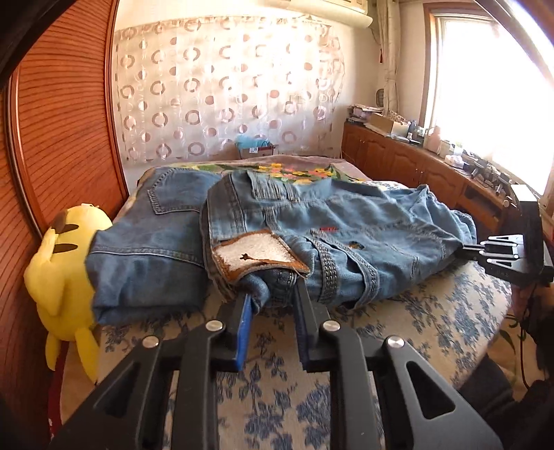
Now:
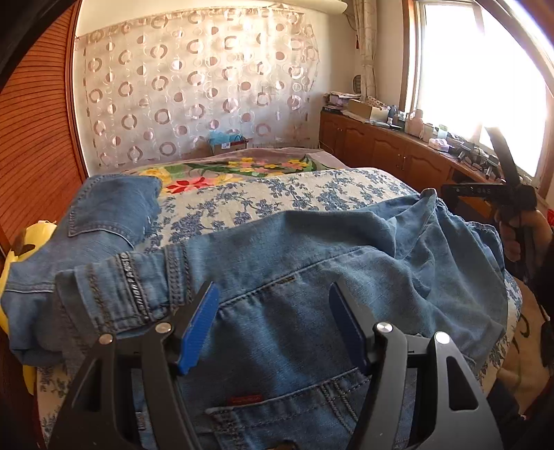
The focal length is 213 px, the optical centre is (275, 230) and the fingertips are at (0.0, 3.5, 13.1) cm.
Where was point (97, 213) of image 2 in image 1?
[183, 198]
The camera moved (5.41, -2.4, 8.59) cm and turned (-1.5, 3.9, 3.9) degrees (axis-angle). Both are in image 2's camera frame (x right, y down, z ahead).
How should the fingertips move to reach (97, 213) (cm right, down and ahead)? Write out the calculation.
Match in image 1: (183, 198)
Lens distortion: too large to triangulate
Estimated depth ≈ 18.1 cm
Right of the camera ≈ -20.4 cm
Down from the camera ≈ -1.9 cm
Offset = (right, down, depth) − fingertips = (-20.4, -1.9, 18.1) − (0.0, 3.5, 13.1) = (-20.4, -5.4, 5.0) cm
Is that point where the fingertips would close? no
